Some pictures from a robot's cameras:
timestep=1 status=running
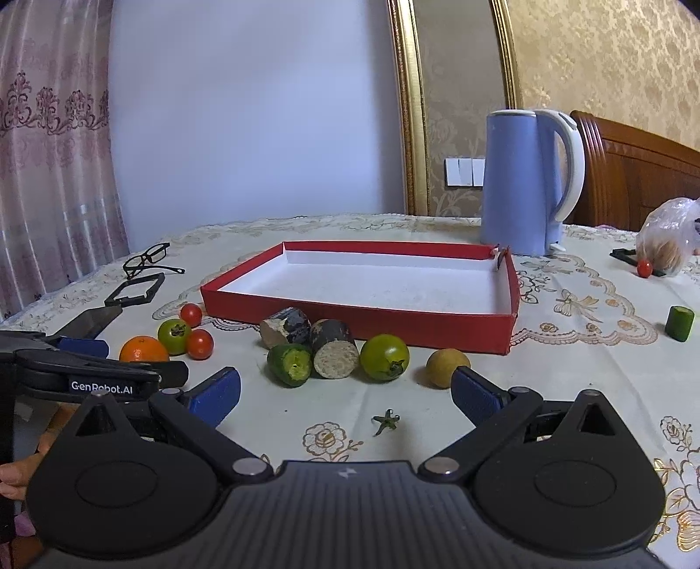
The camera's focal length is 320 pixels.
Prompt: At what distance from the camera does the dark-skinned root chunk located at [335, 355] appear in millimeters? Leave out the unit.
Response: 231

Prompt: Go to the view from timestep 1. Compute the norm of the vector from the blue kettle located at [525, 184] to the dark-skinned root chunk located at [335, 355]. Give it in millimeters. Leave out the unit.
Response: 406

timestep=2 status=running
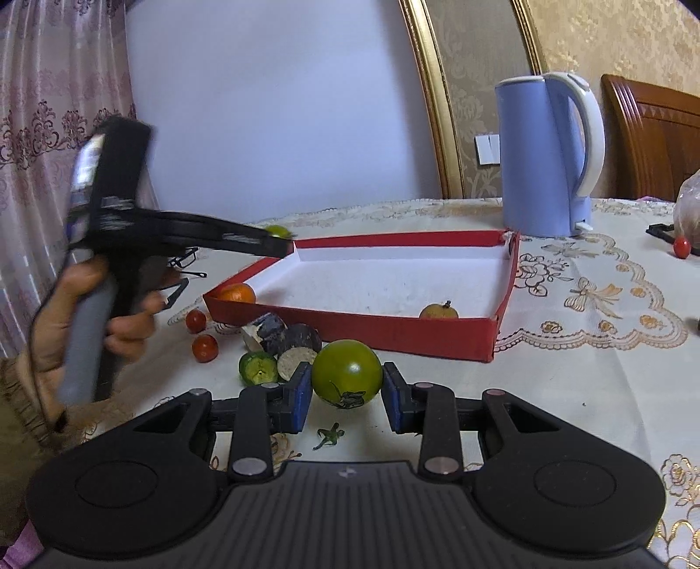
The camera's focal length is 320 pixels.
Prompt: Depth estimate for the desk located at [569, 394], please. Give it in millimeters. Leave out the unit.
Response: 162

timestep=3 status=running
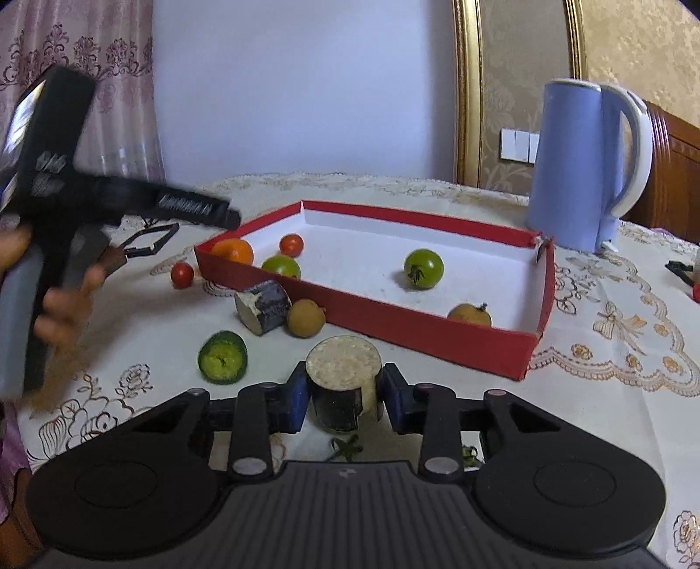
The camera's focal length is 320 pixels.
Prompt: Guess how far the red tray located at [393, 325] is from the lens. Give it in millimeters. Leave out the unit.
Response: 210

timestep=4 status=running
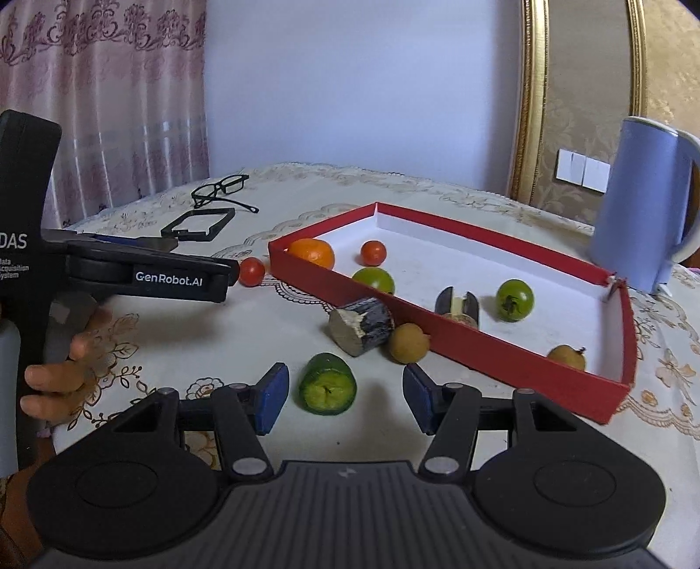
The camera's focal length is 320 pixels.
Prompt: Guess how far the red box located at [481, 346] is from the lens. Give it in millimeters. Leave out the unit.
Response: 193

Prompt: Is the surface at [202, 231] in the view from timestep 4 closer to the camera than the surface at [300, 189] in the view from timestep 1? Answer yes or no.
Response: yes

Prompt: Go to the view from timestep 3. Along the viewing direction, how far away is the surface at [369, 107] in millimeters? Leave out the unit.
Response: 957

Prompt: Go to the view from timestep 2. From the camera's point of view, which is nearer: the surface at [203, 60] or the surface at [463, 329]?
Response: surface at [463, 329]

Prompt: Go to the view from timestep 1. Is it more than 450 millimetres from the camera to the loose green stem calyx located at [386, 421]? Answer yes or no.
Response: no

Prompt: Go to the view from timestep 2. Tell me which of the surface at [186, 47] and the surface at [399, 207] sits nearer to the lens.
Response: surface at [399, 207]

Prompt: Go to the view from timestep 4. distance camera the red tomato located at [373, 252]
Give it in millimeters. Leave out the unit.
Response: 323

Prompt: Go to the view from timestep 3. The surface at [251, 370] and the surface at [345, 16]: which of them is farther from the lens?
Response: surface at [345, 16]

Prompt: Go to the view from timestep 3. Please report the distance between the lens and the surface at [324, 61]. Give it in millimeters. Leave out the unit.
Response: 908

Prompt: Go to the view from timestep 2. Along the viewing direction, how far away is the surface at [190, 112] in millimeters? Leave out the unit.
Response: 1122

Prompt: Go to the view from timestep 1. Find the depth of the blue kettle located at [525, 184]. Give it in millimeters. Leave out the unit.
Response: 431

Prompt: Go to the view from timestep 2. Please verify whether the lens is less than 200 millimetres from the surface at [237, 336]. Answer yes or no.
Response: no

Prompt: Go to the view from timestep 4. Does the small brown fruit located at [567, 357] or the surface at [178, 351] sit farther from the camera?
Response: surface at [178, 351]

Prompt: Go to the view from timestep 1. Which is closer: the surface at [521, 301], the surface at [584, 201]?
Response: surface at [521, 301]

